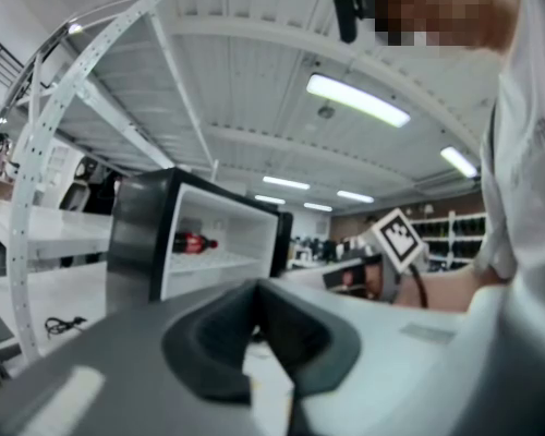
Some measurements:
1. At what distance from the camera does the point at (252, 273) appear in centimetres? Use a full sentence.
The point at (252, 273) lies at roughly 56.6 cm from the camera.
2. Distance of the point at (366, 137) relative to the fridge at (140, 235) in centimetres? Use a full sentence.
The actual distance between the fridge at (140, 235) and the point at (366, 137) is close to 308.4 cm.
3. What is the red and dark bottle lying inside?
The small black fridge
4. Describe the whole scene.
A wide-angle view looks past dark gripper fingers toward an open small black fridge with a white interior and a red and dark bottle lying inside. On the right, a person in light clothing reaches in beside a black-and-white square marker. Around them is a large room with metal shelving, a white ceiling and bright strip lights.
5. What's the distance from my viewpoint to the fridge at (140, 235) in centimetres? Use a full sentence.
The range from the camera to the fridge at (140, 235) is 23.9 cm.
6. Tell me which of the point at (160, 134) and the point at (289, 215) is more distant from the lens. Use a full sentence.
Checking the point at (160, 134) against the point at (289, 215), the farther from the camera turns out to be the point at (160, 134).
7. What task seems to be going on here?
Handling bottles at a mini fridge
